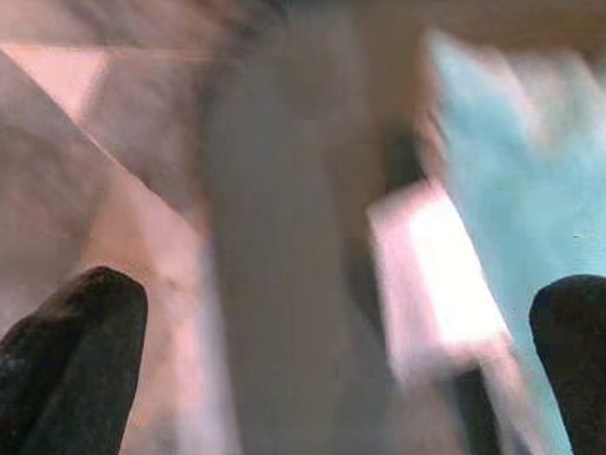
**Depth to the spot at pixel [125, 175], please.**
74.1 cm, roughly.

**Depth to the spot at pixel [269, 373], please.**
29.3 cm, roughly.

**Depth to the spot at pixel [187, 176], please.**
75.3 cm, roughly.

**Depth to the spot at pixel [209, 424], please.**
67.2 cm, roughly.

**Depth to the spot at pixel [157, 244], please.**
72.2 cm, roughly.

